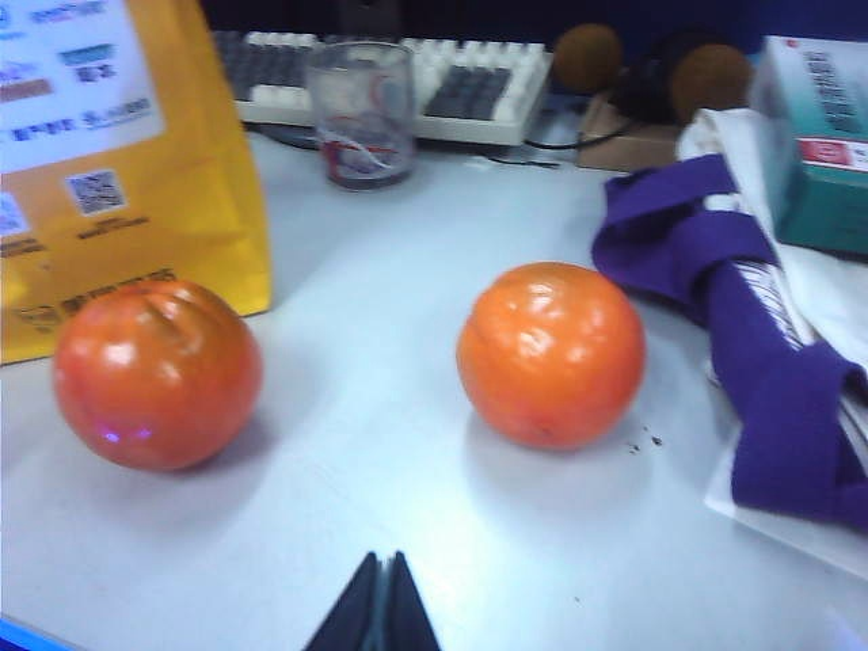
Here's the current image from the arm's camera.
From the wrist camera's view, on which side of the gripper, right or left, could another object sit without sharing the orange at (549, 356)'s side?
Left
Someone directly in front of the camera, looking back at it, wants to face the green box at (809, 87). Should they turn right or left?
Left
